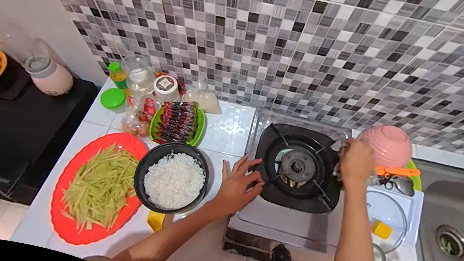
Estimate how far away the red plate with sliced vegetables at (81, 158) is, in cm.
60.7
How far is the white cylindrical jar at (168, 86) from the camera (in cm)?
71.8
